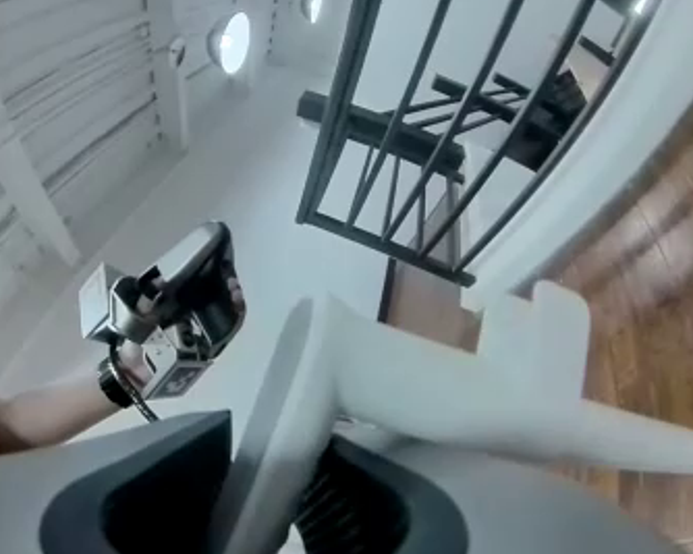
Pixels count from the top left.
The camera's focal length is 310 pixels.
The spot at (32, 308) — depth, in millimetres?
I'd estimate 1712 mm.
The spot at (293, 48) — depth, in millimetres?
I'd estimate 4876 mm.
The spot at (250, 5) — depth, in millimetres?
I'd estimate 3332 mm.
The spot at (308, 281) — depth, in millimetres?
I'd estimate 2835 mm.
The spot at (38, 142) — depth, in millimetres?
I'd estimate 1471 mm.
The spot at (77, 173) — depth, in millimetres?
I'd estimate 1997 mm.
